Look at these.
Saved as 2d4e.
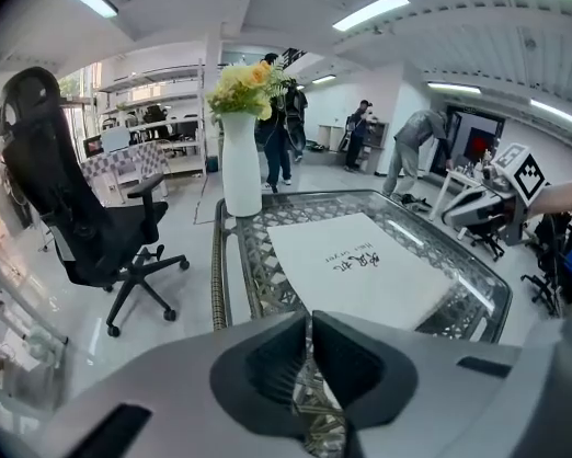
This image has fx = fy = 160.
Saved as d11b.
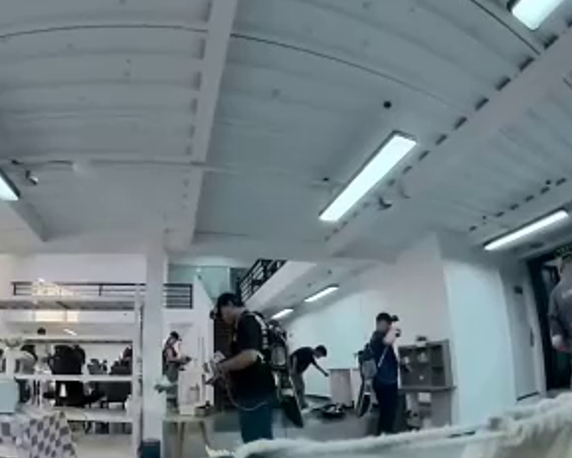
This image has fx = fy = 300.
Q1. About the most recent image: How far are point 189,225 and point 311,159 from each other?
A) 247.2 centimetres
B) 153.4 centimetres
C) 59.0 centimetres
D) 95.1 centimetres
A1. B

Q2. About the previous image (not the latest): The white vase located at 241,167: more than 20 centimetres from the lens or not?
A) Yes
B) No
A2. A

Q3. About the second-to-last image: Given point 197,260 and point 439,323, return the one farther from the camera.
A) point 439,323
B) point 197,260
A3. B

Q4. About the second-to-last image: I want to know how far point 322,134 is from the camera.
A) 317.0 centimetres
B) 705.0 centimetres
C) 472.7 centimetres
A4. C

